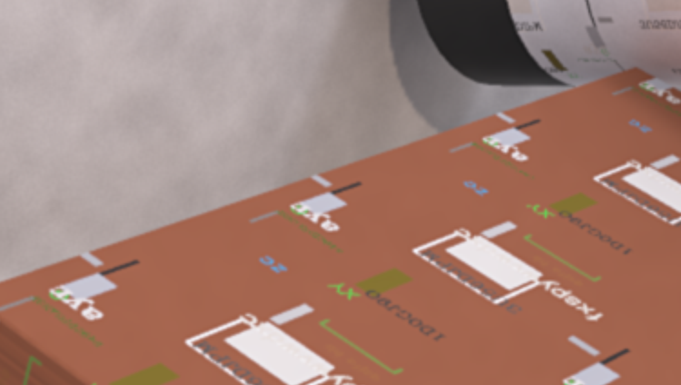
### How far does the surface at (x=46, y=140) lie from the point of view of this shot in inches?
28.2

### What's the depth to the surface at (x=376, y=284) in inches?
22.1

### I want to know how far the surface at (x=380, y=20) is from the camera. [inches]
32.1

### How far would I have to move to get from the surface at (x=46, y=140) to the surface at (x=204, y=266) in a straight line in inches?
7.2

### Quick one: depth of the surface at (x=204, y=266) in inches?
21.5

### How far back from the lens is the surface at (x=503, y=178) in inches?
24.9

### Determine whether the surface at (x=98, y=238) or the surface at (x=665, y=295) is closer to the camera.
surface at (x=665, y=295)

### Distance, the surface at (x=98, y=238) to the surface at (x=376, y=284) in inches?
8.2

